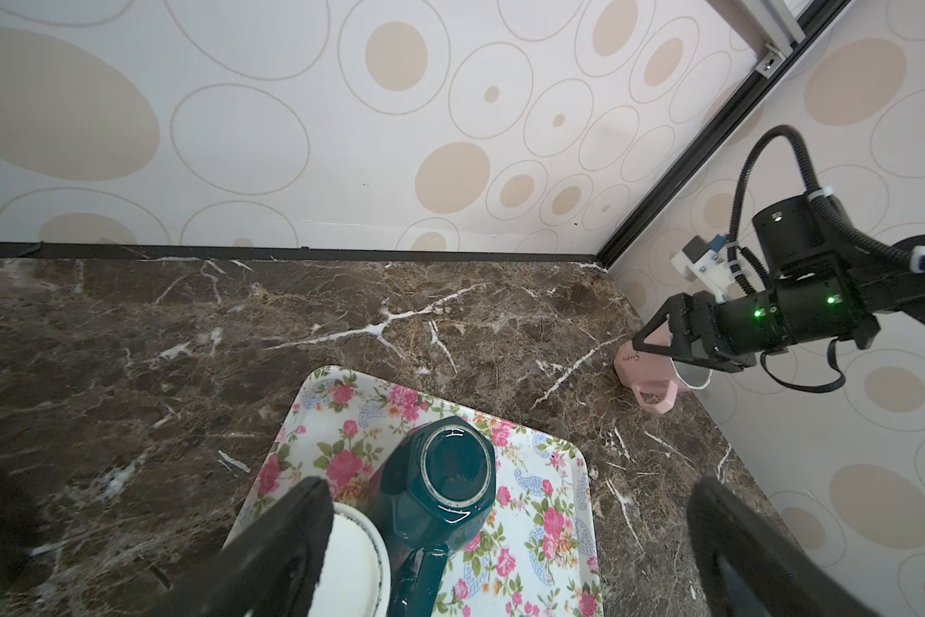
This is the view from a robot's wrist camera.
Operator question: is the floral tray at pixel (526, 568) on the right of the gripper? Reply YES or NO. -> YES
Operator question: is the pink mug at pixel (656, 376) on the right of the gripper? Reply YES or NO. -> YES
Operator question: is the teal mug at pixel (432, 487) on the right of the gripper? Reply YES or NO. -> NO
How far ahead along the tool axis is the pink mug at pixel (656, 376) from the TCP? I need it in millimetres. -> 324 millimetres
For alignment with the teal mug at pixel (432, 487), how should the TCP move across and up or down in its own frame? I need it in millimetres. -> 43 millimetres to the left and 102 millimetres down
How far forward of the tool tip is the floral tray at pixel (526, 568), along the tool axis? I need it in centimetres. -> 12.2 centimetres
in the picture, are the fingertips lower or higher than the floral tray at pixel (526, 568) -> higher
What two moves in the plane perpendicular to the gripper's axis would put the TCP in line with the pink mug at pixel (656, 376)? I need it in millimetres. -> 201 millimetres to the right and 224 millimetres down
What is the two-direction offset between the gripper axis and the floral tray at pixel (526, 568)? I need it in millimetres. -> 17 millimetres to the right and 257 millimetres down
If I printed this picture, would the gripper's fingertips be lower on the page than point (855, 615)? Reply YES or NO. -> NO
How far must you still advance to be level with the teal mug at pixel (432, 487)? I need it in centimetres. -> 8.1 centimetres
